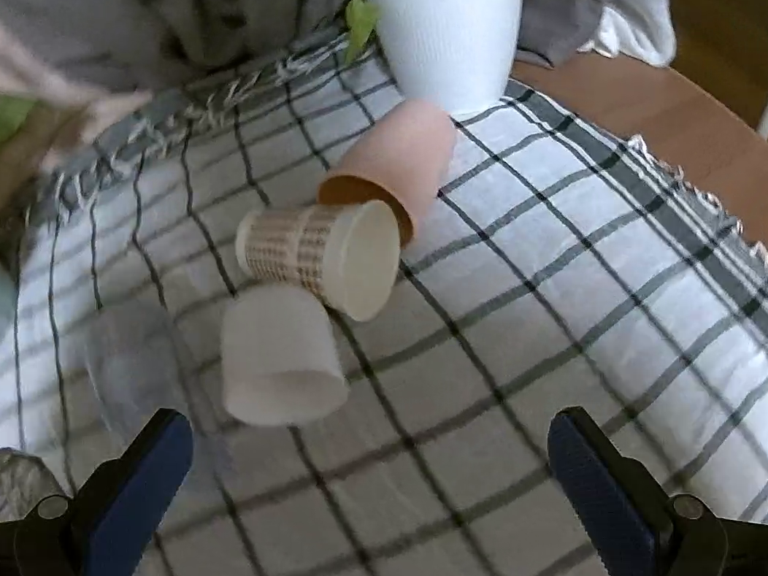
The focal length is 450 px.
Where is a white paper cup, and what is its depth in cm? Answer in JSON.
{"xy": [279, 355], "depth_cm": 21.7}
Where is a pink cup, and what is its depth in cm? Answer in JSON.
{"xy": [397, 164], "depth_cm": 27.3}
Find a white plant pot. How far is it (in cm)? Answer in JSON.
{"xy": [450, 22], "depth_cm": 29.5}
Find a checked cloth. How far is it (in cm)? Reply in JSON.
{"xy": [381, 566], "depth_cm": 20.6}
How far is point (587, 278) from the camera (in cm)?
27.3
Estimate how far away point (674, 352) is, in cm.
23.3
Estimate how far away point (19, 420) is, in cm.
29.4
